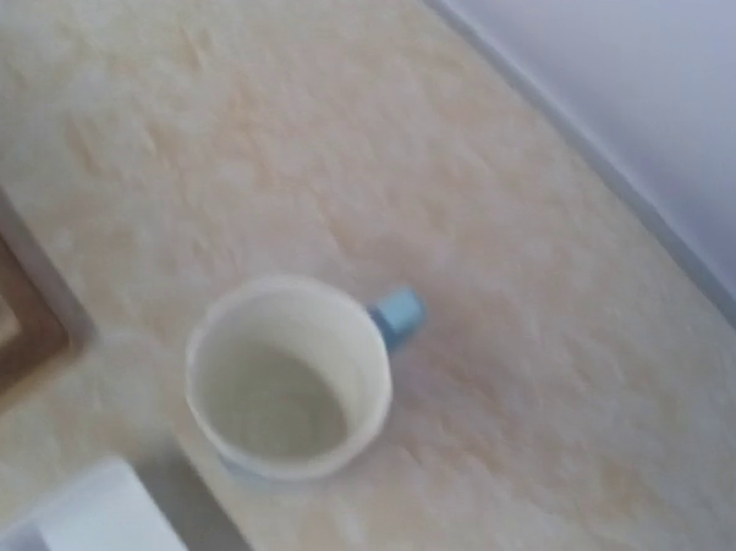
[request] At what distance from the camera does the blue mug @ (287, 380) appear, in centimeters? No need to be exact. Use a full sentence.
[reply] The estimated depth of the blue mug @ (287, 380) from the camera is 34 cm.
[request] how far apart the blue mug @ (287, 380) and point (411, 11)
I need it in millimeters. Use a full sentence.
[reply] In the real scene, the blue mug @ (287, 380) and point (411, 11) are separated by 361 mm, point to point.
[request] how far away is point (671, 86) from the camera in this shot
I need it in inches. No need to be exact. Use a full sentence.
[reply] The estimated depth of point (671, 86) from the camera is 17 in.
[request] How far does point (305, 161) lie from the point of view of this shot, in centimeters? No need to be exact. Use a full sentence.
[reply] Point (305, 161) has a depth from the camera of 43 cm.
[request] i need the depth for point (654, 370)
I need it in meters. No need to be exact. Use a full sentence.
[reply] The camera is separated from point (654, 370) by 0.40 m.
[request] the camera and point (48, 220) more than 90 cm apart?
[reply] No
